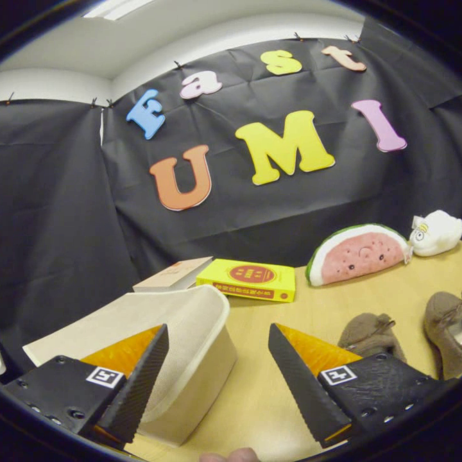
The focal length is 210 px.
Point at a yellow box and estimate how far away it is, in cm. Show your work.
Location: (248, 280)
Edge pixels: (198, 273), (295, 285)
Apparent size = √((295 - 198)² + (285 - 273)²) = 98 px
Physical size ≈ 25.5 cm
Distance from the camera = focal length · physical size / apparent size = 210 · 25.5 / 98 = 54.6 cm
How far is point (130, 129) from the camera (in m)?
0.99
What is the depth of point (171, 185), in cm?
95.4
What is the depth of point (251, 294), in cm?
48.8
